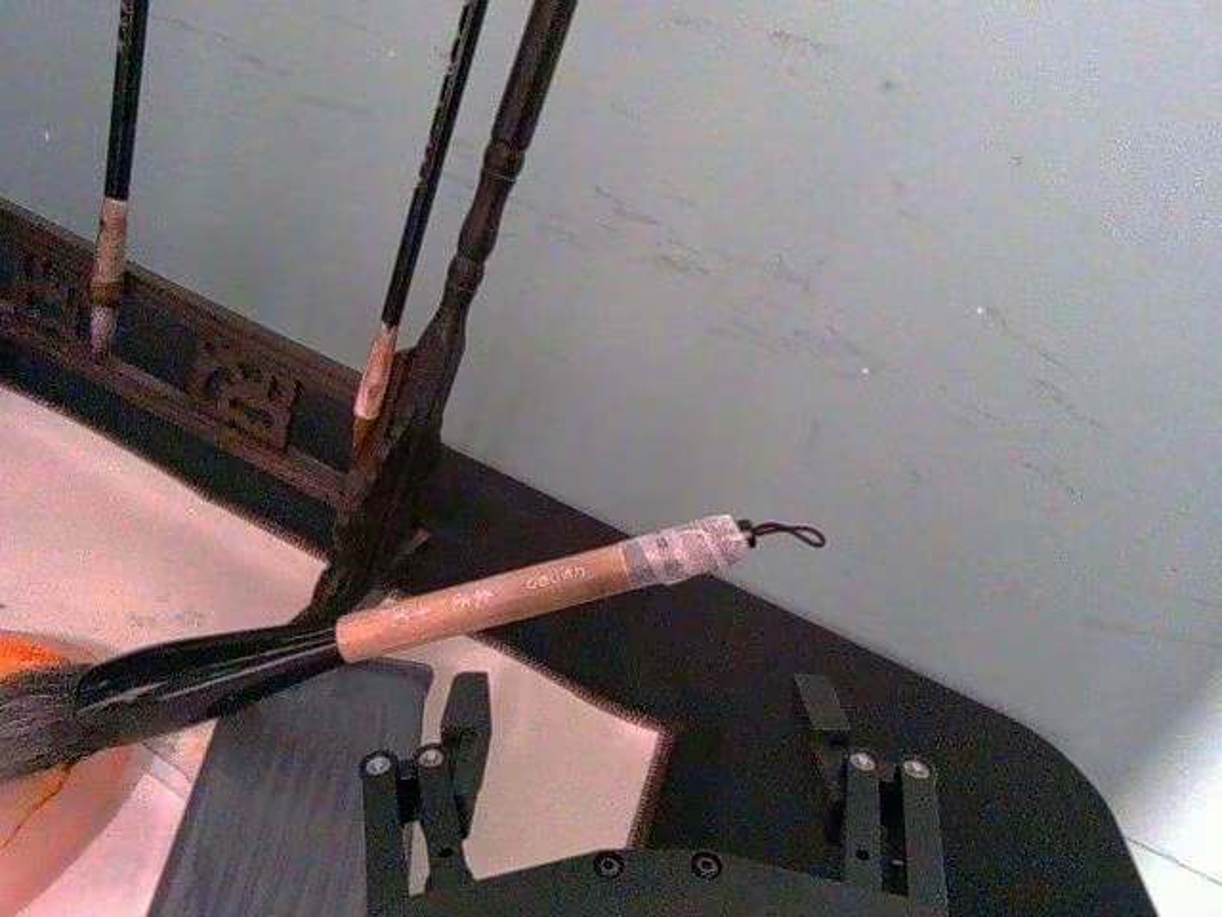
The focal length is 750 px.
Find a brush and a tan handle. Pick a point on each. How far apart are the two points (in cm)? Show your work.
Brush: pixel (62, 711), depth ≈ 20.6 cm
Tan handle: pixel (694, 549), depth ≈ 20.3 cm
Difference in the image plane ≈ 18.0 cm
Depth difference = 20.6 - 20.3 = 0.3 cm
Distance = √(difference in the image plane² + depth difference²) = √(18.0² + 0.3²) = 18.0 cm
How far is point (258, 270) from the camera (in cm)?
50.0
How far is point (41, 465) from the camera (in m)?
0.343
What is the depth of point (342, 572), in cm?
29.2
